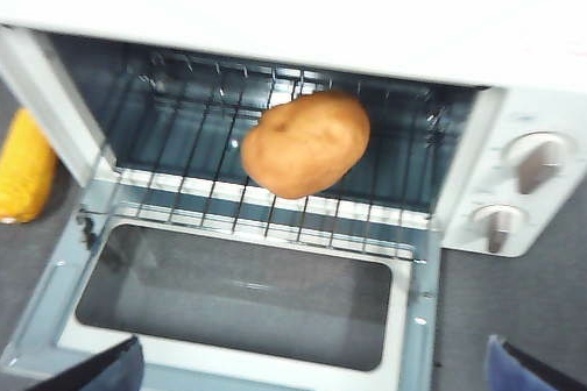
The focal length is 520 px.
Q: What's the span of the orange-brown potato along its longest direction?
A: 3.5 inches
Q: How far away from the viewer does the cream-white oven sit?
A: 11.0 inches
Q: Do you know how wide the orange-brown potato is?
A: 2.5 inches
